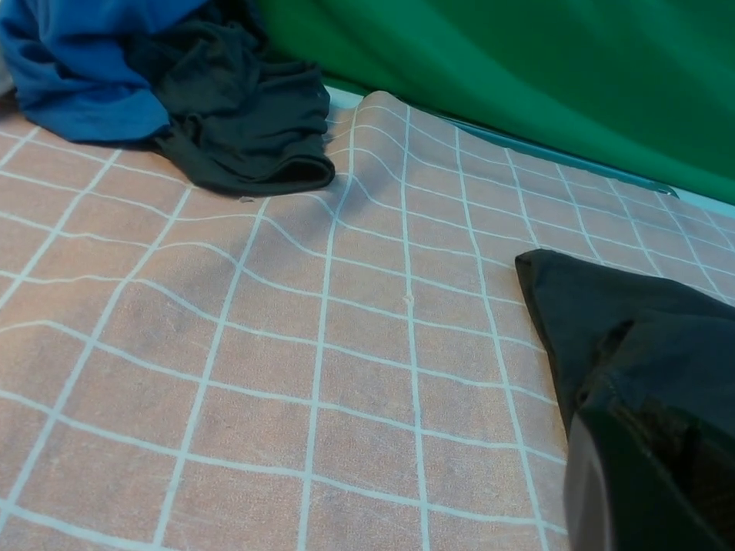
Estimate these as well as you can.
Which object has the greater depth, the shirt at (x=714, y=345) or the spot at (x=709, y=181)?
the spot at (x=709, y=181)
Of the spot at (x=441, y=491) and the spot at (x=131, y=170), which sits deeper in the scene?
the spot at (x=131, y=170)
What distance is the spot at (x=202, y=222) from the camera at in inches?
15.3 inches
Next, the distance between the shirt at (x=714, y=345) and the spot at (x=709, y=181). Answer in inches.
13.3 inches
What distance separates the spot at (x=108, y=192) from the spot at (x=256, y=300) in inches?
4.6 inches
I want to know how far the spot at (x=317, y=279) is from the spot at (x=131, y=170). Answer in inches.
5.4 inches
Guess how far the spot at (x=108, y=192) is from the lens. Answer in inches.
15.3 inches
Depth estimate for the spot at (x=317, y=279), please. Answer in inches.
14.8 inches
